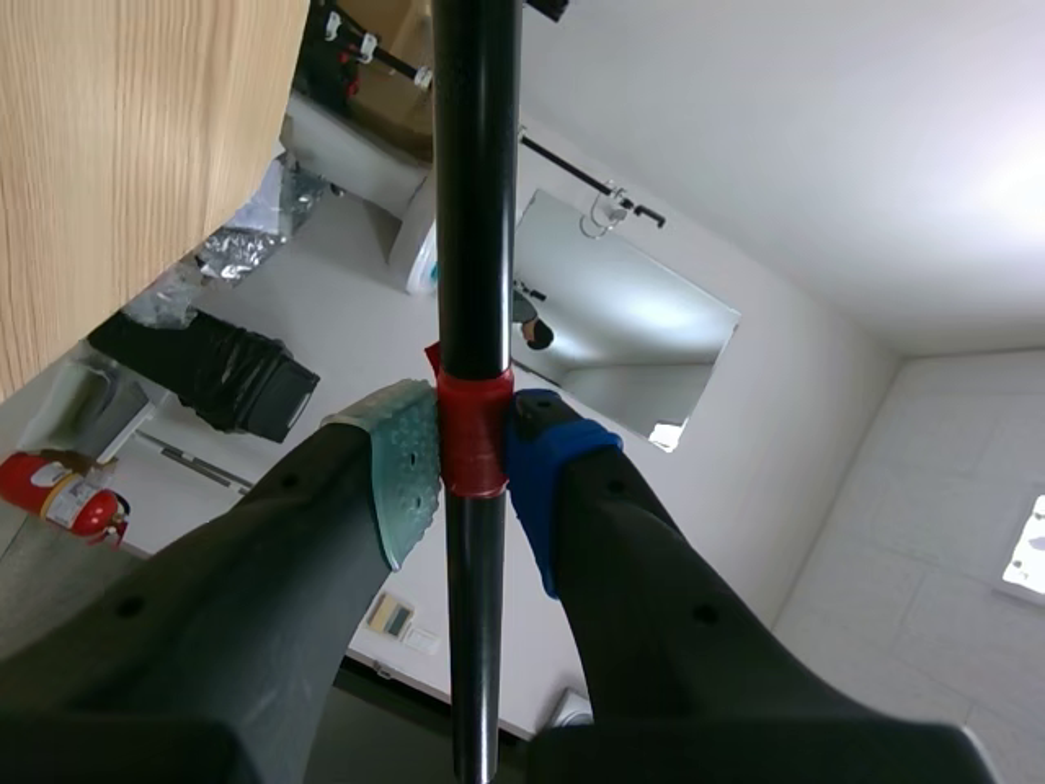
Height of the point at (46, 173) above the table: 0.0 inches.
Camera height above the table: 6.1 inches.
